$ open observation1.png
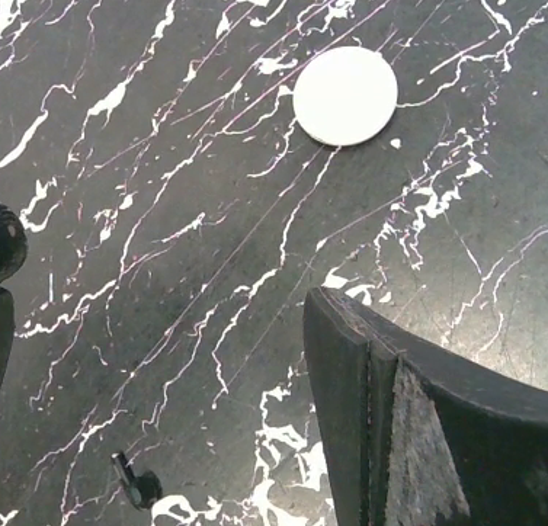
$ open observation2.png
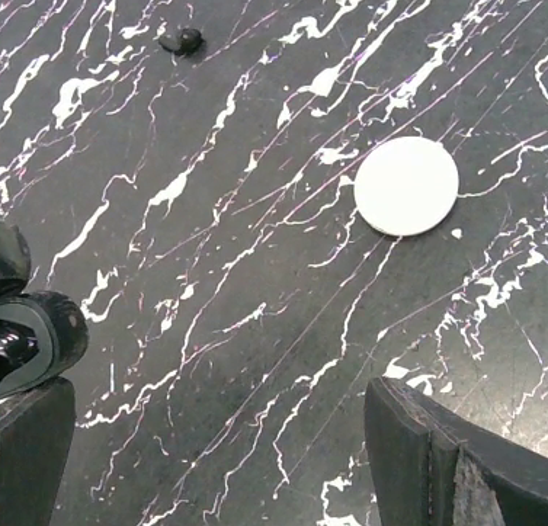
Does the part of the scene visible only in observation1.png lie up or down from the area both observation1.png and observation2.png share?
Down.
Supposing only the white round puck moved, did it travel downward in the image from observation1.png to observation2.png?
Yes.
